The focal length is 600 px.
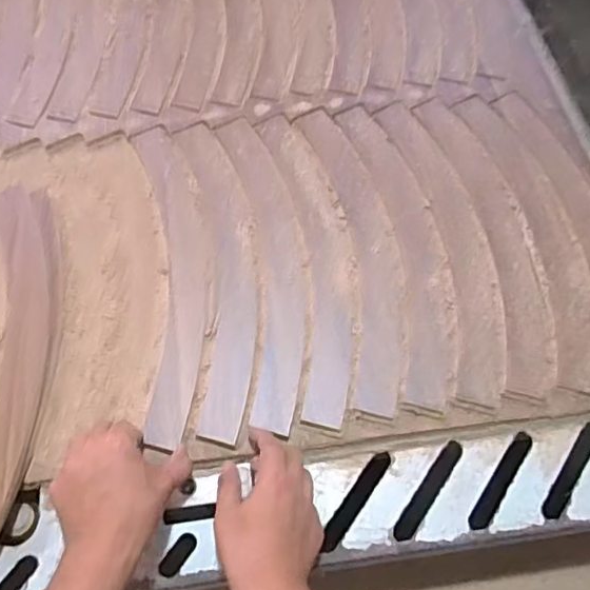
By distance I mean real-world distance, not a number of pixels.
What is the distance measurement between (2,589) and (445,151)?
740 mm

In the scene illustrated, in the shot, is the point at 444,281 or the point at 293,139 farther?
the point at 293,139

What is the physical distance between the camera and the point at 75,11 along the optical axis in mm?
933

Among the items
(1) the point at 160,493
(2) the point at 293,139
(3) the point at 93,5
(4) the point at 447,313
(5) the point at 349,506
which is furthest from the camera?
(3) the point at 93,5

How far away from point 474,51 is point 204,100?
16.63 inches

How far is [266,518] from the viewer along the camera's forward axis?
53.9 centimetres

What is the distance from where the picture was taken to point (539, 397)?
0.685 meters

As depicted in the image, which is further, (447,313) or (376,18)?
(376,18)

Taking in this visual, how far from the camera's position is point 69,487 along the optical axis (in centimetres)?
53.4

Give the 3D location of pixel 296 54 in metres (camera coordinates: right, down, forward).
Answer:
(0.002, -0.367, 0.902)

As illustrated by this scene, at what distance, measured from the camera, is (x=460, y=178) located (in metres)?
0.816

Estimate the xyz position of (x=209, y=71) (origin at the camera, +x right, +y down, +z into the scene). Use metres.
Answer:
(-0.129, -0.335, 0.883)

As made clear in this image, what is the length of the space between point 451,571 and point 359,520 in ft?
0.591

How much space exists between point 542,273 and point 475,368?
16.0cm

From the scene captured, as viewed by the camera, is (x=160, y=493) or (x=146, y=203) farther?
(x=146, y=203)

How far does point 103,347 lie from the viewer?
27.19 inches

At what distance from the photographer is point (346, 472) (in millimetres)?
656

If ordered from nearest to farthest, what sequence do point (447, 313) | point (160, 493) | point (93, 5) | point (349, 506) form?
point (160, 493), point (349, 506), point (447, 313), point (93, 5)

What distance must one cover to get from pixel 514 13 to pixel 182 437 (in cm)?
84.5

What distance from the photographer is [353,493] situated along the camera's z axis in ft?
2.120

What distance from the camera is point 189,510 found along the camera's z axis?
62.9 centimetres

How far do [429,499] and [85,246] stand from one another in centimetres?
50.3

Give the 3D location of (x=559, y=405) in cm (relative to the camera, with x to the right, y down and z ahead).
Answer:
(29.6, 12.3, 68.6)
